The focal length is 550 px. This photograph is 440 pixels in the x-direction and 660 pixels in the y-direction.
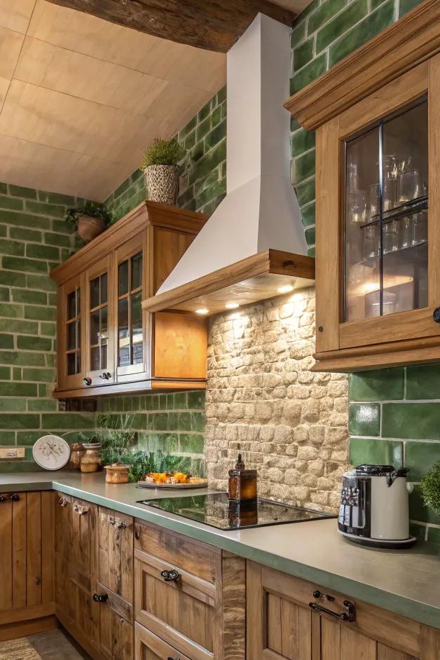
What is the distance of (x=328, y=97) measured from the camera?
6.21 ft

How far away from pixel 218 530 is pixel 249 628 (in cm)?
32

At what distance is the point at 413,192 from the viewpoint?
64.8 inches

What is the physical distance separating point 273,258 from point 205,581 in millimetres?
1162

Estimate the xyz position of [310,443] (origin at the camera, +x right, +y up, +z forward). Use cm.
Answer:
(37, -47, 227)

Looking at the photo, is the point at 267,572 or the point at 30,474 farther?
the point at 30,474

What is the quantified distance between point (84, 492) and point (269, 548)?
4.94 feet

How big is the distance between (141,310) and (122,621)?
160cm

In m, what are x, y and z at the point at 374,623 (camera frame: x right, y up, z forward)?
(0.36, -0.69, 1.24)

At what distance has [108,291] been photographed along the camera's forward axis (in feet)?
11.3

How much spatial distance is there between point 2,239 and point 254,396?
250 centimetres

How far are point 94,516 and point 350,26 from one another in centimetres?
239

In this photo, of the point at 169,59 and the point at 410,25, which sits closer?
the point at 410,25

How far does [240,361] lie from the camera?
9.05ft

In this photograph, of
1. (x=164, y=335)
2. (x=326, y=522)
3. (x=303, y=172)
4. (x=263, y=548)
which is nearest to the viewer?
(x=263, y=548)

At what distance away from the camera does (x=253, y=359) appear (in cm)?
266

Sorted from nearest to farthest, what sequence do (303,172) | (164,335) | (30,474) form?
(303,172) → (164,335) → (30,474)

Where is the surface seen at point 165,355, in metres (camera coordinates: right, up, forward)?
(-0.29, -0.14, 2.91)

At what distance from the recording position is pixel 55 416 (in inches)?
163

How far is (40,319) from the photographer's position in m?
4.20

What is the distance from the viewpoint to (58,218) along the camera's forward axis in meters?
4.36

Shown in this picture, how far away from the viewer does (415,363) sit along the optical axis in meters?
1.77

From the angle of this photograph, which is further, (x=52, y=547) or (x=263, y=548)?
(x=52, y=547)
